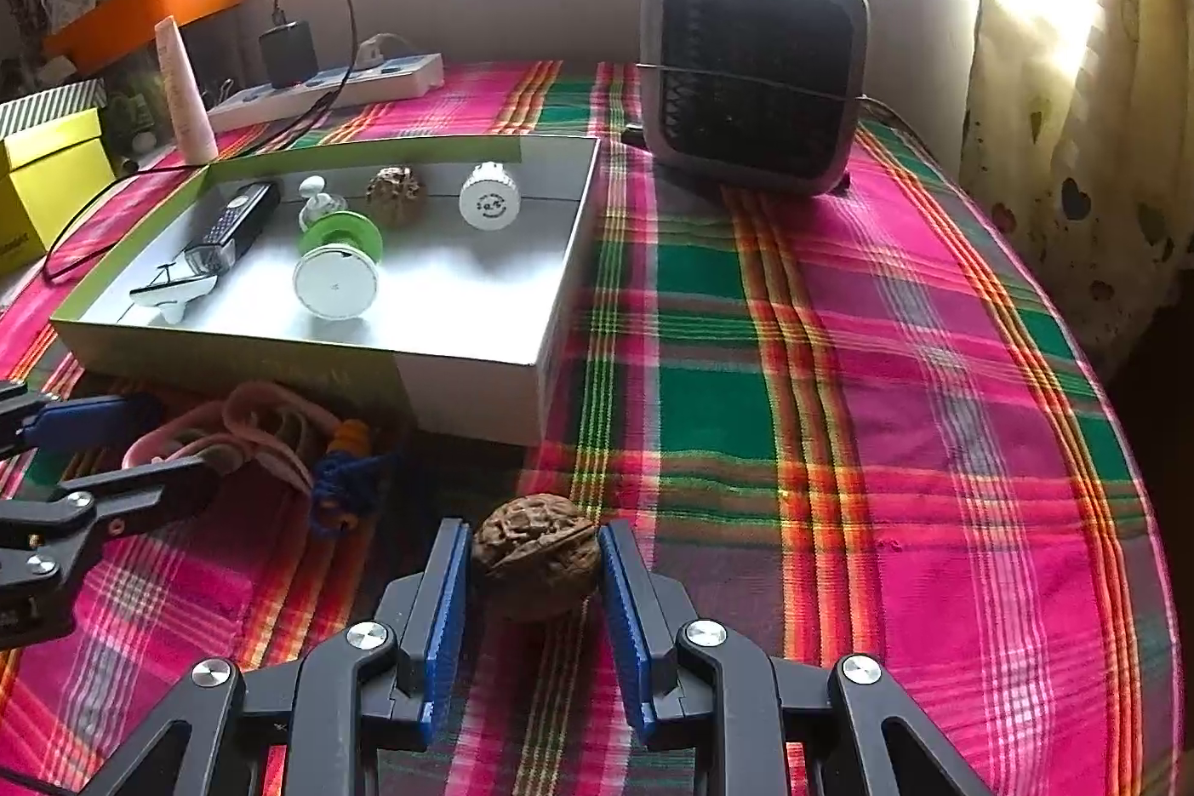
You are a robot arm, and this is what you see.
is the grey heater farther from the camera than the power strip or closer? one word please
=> closer
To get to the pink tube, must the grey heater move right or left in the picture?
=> left
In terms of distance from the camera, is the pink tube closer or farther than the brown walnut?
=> farther
